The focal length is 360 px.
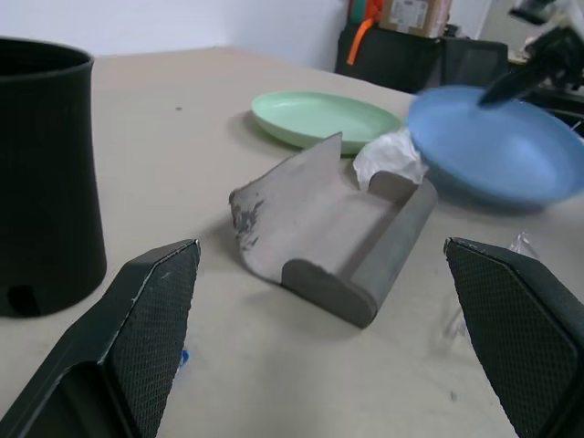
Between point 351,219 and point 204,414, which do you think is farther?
point 351,219

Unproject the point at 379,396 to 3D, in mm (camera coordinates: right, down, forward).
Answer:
(39, 80, 162)

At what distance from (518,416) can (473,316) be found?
0.023 meters

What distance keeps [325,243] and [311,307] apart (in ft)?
0.188

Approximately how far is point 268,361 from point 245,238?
0.081m

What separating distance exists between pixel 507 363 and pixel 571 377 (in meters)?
0.011

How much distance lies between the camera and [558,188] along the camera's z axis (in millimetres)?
343

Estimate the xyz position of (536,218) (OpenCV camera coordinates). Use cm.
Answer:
(21.5, -0.2, 31.6)

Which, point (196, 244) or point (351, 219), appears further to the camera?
point (351, 219)

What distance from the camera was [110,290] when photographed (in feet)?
0.223

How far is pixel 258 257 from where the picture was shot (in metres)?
0.231

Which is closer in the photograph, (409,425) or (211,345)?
(409,425)

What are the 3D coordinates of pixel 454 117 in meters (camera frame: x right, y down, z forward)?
(0.181, -0.116, 0.401)

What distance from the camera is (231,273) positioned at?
22.0 cm

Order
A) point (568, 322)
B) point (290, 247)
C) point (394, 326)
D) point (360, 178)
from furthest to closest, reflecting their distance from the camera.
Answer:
1. point (360, 178)
2. point (290, 247)
3. point (394, 326)
4. point (568, 322)

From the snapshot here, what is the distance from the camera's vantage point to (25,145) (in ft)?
0.447

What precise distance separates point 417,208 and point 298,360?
0.141 metres

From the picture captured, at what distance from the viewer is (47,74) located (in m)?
0.130

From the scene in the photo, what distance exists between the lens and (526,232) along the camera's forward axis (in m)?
0.295

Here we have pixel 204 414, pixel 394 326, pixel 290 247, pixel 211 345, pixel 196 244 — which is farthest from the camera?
pixel 290 247

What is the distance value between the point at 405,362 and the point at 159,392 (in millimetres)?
140

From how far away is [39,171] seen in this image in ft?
0.473

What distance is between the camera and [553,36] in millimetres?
335
